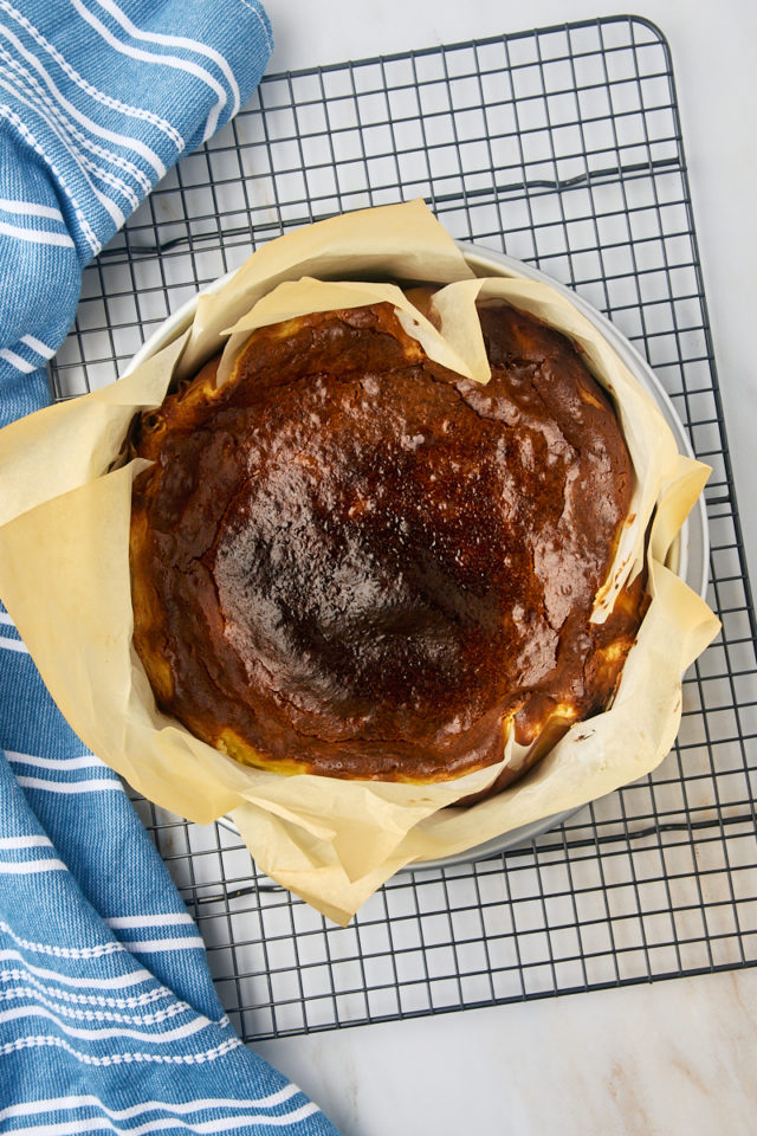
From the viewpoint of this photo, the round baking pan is 54.8 cm away.
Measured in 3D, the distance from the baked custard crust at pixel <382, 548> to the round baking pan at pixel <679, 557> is 11.3 cm.
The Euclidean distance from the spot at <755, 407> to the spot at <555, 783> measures 20.8 cm.
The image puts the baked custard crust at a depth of 56.0 cm.
